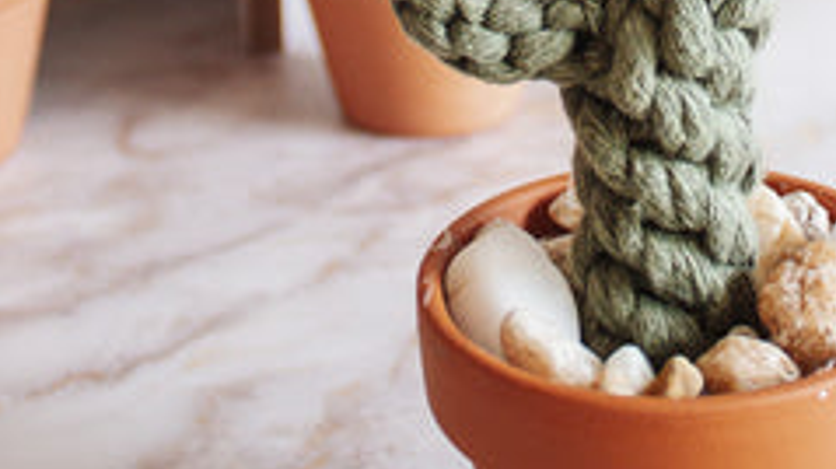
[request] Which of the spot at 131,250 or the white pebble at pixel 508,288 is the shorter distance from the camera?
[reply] white pebble at pixel 508,288
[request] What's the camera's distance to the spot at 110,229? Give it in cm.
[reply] 62.4
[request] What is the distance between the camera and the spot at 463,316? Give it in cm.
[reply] 47.6
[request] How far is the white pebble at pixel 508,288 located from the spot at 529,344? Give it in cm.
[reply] 1.4
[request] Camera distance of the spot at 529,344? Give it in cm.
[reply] 46.4
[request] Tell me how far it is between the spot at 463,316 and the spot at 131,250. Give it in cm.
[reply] 15.5
